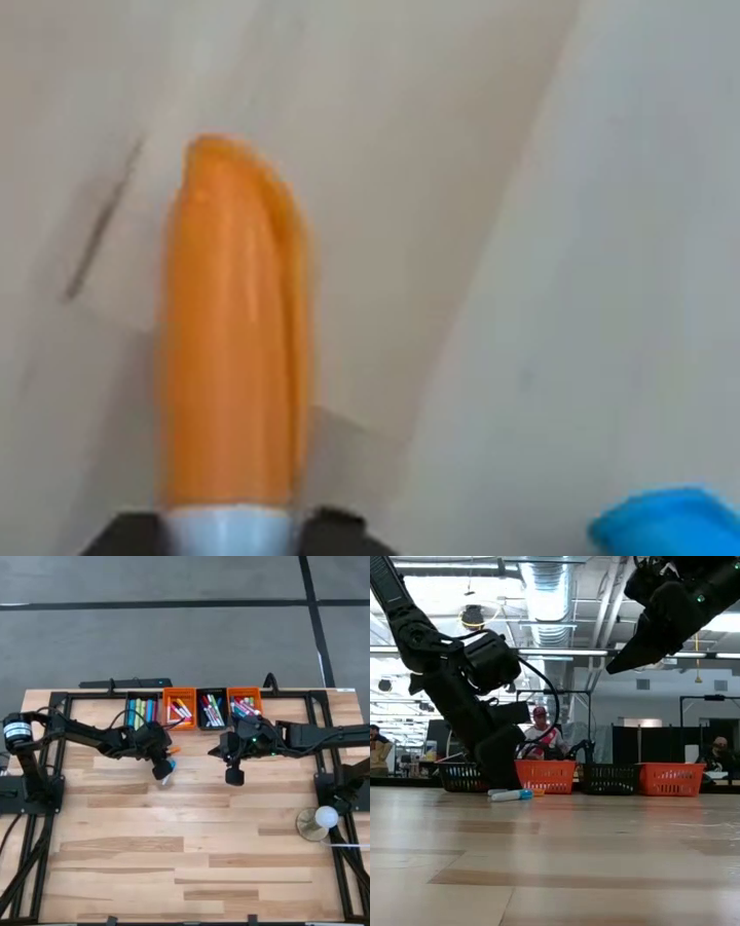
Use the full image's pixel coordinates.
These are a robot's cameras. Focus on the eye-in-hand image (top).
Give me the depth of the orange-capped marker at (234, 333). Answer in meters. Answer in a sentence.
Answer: The z-distance from the camera to the orange-capped marker at (234, 333) is 0.105 m.
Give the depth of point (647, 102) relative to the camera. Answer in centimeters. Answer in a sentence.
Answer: Along the camera's viewing axis, point (647, 102) is 13.8 cm out.
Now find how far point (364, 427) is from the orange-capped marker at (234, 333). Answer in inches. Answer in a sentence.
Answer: The distance separating the orange-capped marker at (234, 333) and point (364, 427) is roughly 0.8 in.
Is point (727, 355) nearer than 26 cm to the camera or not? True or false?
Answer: true
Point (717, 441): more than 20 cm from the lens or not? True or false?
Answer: false
